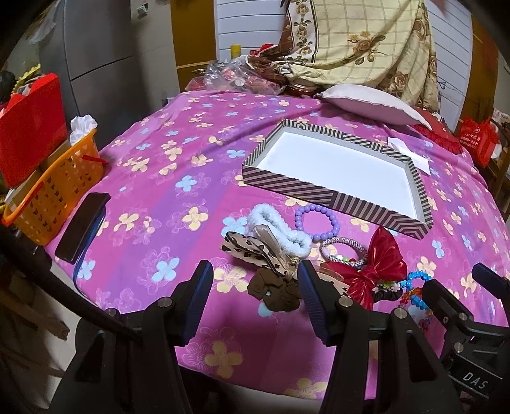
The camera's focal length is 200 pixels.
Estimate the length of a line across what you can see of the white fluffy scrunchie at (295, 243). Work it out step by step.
Physical span ≈ 7.7 cm
Edges: (250, 213), (310, 248)
Apparent span = √((310 - 250)² + (248 - 213)²) = 69 px
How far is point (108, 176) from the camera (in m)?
0.36
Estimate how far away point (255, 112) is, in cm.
56.7
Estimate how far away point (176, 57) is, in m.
0.99
